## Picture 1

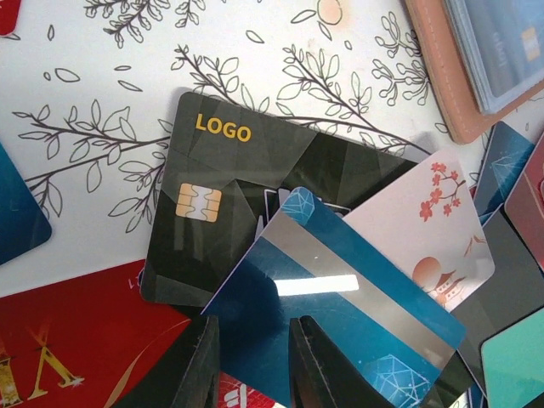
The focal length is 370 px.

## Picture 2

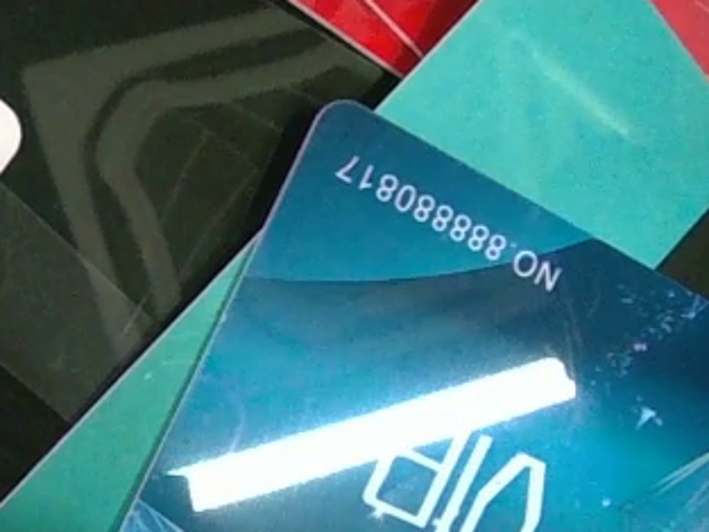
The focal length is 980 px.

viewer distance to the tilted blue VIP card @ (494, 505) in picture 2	107 millimetres
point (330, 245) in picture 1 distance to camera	108 millimetres
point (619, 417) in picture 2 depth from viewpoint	113 millimetres
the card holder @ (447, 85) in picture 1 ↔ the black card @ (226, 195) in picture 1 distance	88 millimetres
